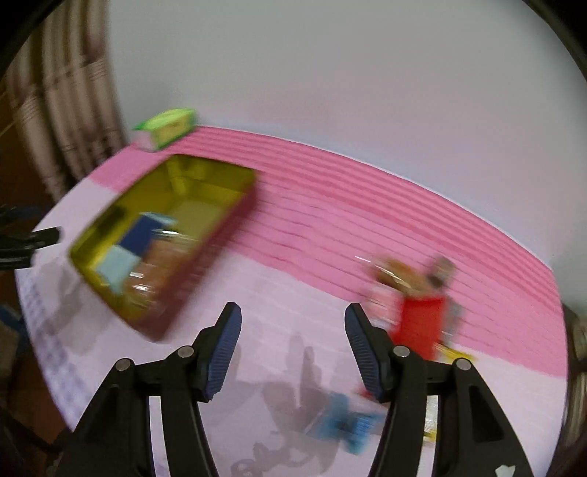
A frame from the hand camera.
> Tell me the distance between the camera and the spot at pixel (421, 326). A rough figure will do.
18 cm.
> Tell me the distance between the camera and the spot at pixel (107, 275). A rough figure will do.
19 cm.
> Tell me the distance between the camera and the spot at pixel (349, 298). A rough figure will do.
23 cm.
